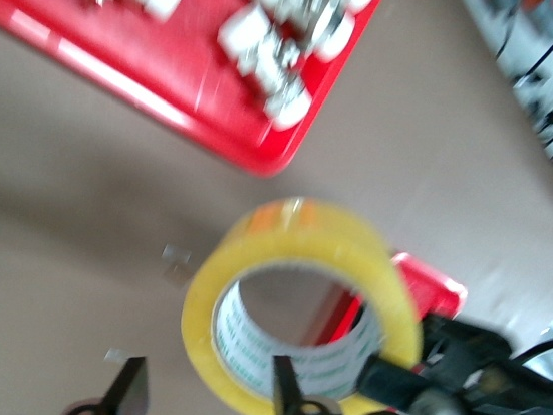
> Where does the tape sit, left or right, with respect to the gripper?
Pretty sure it's right.
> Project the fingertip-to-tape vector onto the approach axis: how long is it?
Estimated 62 mm.
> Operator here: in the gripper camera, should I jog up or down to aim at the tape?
Up.
